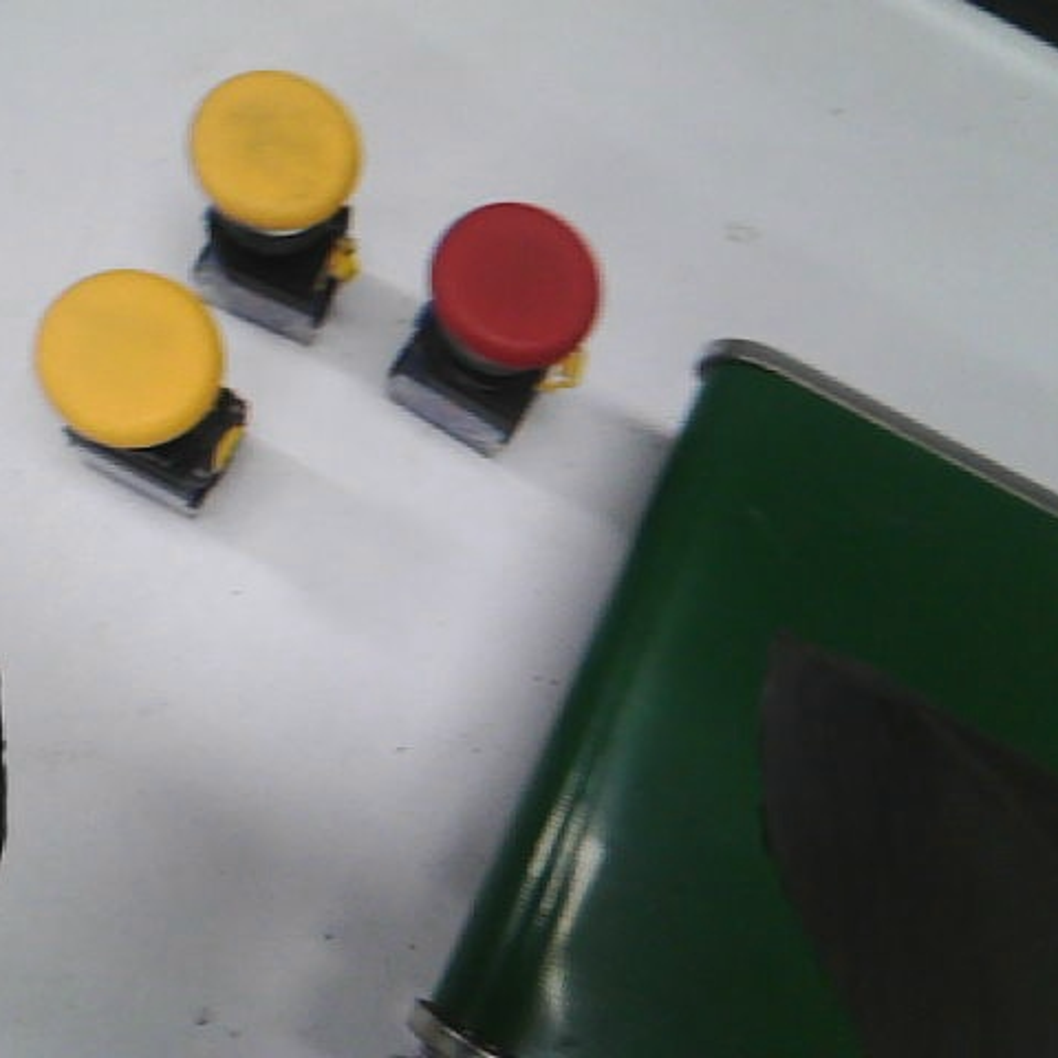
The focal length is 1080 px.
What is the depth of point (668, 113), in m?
0.333
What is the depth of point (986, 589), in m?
0.231
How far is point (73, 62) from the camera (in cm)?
32.2
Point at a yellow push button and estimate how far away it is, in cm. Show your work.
Pixel: (274, 137)
Edge pixels: (192, 150), (360, 150)
Size in pixels = 360 − 192 = 168 px
Actual size ≈ 3.6 cm
Depth = focal length × actual size / size in pixels = 1080 × 3.6 / 168 = 23.1 cm
